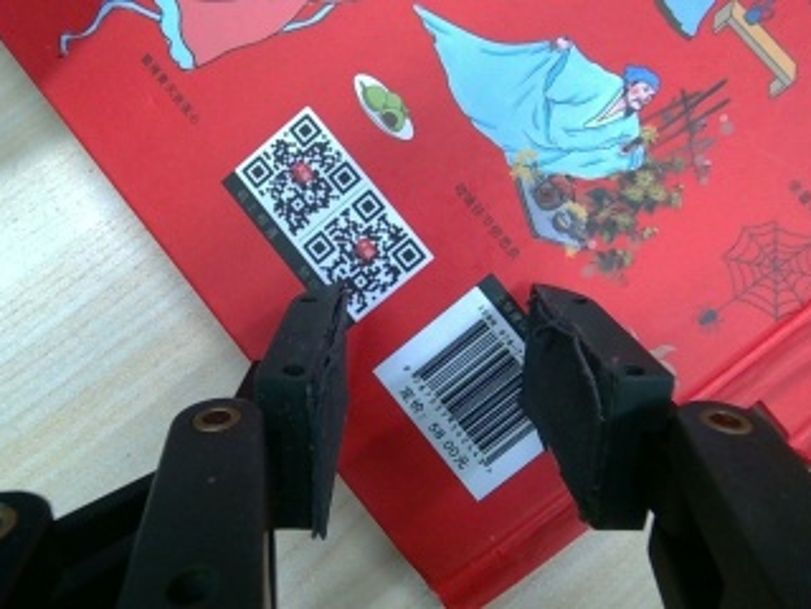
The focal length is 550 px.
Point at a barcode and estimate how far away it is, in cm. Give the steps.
Pixel: (472, 374)
Opposite edges: (449, 346), (522, 438)
Size in pixels = sqrt((522 - 449)^2 + (438 - 346)^2) = 117 px
Physical size: about 2.0 cm
Depth = focal length * physical size / size in pixels = 550 * 2.0 / 117 = 9.4 cm
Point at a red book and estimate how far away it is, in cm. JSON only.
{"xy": [660, 156], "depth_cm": 9.5}
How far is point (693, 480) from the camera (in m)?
0.06
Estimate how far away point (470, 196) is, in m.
0.10
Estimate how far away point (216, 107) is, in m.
0.10
